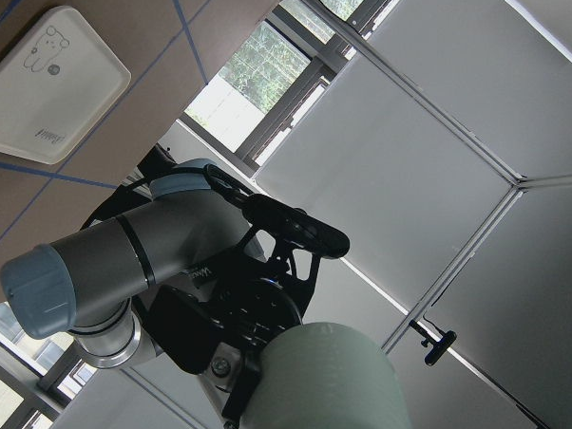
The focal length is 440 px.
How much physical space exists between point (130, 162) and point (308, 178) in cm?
81.8

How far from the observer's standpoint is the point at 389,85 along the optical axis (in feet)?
5.034

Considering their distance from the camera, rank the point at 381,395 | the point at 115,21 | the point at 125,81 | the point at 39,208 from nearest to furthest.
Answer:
the point at 381,395 → the point at 115,21 → the point at 125,81 → the point at 39,208

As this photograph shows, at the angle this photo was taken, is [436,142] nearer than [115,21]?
No

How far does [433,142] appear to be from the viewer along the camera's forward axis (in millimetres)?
1453

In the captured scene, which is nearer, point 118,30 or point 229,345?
point 229,345

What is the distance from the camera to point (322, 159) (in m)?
1.778

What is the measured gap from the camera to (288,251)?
352 millimetres

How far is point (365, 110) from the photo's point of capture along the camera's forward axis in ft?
5.317

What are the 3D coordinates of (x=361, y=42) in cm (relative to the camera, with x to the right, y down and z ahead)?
(22.0, -50.2, 128.2)

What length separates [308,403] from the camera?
172 mm

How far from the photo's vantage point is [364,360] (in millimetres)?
189

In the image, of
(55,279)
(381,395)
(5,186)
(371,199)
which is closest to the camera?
(381,395)

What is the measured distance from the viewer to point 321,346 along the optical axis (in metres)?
0.192

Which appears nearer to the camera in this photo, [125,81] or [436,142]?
[125,81]

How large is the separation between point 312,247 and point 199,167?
0.503ft

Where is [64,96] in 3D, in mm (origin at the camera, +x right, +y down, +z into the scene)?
(-349, -186, 692)

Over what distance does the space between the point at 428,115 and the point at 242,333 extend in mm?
1366

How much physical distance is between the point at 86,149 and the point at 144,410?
109.1cm

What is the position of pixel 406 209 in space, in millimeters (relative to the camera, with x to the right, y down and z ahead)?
(423, -18, 1555)

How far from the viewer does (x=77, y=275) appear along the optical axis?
0.364 metres

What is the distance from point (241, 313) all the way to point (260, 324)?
1.6 cm
